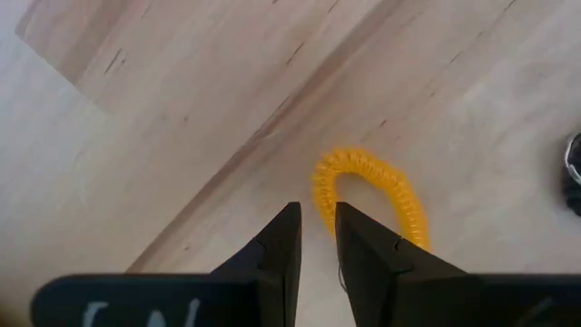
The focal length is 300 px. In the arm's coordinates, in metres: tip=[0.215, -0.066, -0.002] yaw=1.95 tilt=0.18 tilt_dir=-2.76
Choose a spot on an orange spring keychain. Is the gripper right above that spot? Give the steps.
Orange spring keychain: at (372, 196)
Spot straight below the gripper: (317, 207)
Offset right in the image ≈ 0.023 m
Offset up in the image ≈ 0.004 m
Image right, in the arm's axes = (cos(yaw), sin(yaw)) = (cos(1.95), sin(1.95)) = (-0.370, 0.929)
Image up, in the arm's axes = (-sin(yaw), cos(yaw)) = (-0.929, -0.370)
Move = offset right · image right + offset up · image up = 0.023 · (-0.370, 0.929) + 0.004 · (-0.929, -0.370) = (-0.012, 0.020) m
Goal = tip + move = (0.215, -0.066) + (-0.012, 0.020) = (0.203, -0.046) m
Length of the move = √((-0.012)² + 0.020²) = 0.023 m
Lined up (within 0.02 m)? 0.023 ≥ 0.02, so no
